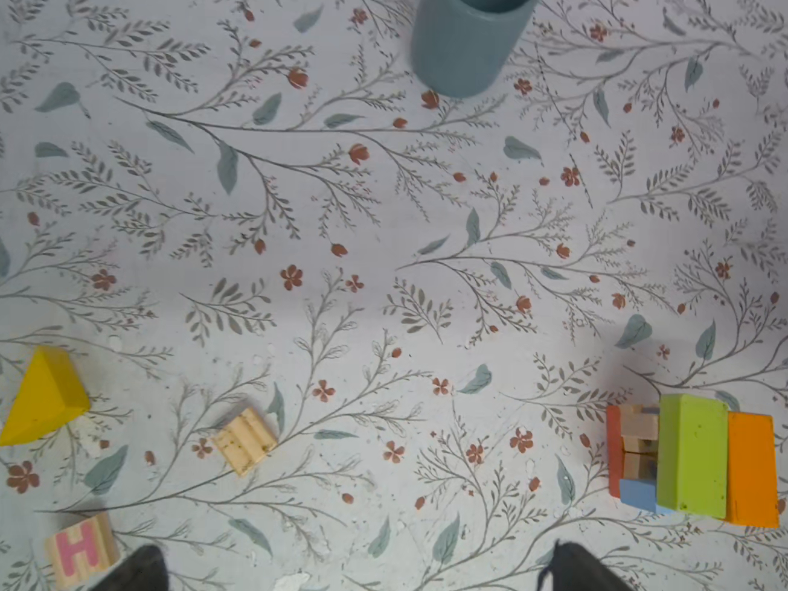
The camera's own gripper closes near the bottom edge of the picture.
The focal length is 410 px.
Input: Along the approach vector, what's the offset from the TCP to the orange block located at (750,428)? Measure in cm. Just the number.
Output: 11.9
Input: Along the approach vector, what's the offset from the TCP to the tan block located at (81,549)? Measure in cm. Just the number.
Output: 10.3
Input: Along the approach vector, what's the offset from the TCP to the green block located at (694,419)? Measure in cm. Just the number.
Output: 11.9
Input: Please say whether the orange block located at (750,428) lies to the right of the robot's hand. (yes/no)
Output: yes
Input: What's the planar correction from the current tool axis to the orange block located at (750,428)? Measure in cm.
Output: right 22.1, then down 5.9
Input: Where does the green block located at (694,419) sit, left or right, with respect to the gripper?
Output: right
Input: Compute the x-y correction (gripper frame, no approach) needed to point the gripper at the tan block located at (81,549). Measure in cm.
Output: left 16.5, then down 12.7
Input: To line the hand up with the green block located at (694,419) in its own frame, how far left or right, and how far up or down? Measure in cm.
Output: right 18.7, then down 5.3
